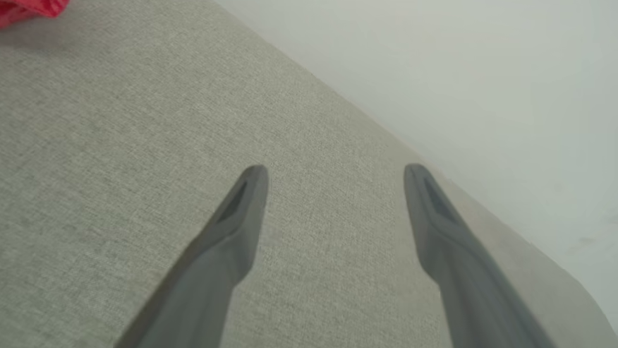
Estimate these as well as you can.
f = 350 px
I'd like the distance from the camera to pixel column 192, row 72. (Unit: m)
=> Depth: 0.294m.
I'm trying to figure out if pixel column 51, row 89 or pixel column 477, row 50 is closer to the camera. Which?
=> Pixel column 51, row 89 is closer to the camera.
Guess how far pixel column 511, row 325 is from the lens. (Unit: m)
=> I'd estimate 0.058m.
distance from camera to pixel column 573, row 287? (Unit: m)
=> Maybe 0.564m.
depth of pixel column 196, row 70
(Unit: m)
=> I'd estimate 0.298m.
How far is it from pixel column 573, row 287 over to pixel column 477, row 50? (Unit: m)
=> Estimated: 0.451m.
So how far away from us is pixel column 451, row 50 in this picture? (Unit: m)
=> It's roughly 0.556m from the lens.
